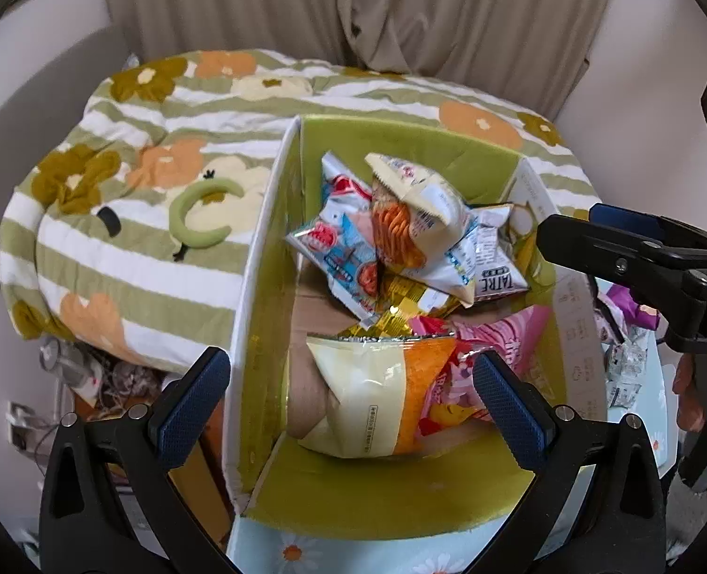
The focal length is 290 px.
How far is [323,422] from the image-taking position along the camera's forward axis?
0.208 meters

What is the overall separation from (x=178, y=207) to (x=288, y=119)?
389 mm

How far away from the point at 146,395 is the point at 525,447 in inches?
41.30

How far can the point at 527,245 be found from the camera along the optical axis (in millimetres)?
261

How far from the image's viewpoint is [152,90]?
59.6cm

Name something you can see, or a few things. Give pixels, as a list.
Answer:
- small wrappers (628, 367)

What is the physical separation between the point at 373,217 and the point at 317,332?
11.7 cm

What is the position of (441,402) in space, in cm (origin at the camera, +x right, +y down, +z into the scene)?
(6.8, 9.0, 20.5)

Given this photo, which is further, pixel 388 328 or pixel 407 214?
pixel 388 328

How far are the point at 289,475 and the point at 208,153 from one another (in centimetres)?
74.2

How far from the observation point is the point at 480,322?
0.285 m

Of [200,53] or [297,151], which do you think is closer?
[297,151]

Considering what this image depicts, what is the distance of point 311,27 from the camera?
0.822 meters

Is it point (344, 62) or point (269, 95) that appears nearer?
point (269, 95)

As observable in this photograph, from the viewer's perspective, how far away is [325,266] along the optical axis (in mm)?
235

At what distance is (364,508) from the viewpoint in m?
0.135

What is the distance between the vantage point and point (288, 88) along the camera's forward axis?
72.2 centimetres

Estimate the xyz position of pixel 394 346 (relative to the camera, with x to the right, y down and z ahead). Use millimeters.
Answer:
(28, 41, 195)
